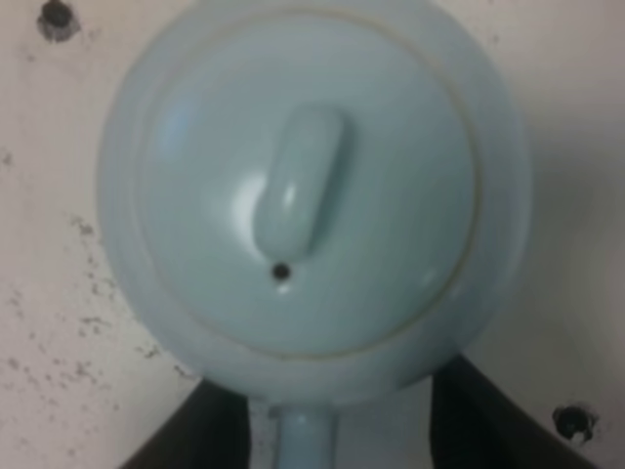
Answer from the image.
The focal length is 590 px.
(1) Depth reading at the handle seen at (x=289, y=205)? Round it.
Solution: approximately 7 cm
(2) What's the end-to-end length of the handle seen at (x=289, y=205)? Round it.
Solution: approximately 2 cm
